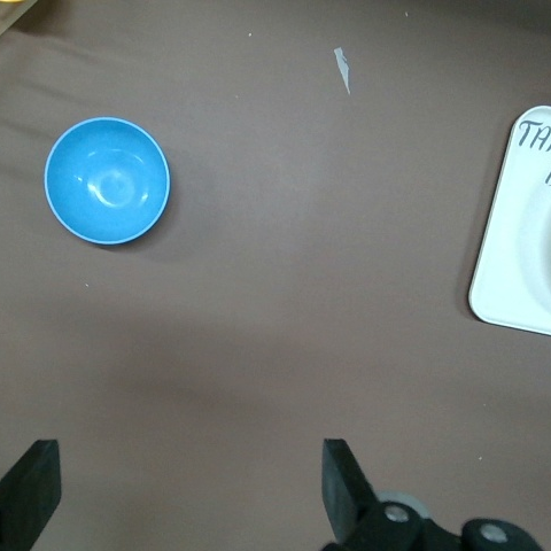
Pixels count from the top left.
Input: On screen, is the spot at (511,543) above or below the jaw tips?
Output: below
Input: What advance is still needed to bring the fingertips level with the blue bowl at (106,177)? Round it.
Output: about 0.36 metres
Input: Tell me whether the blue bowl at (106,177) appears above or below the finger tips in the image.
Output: above
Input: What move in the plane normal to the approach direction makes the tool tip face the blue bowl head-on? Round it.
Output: 0.12 metres left, 0.15 metres up
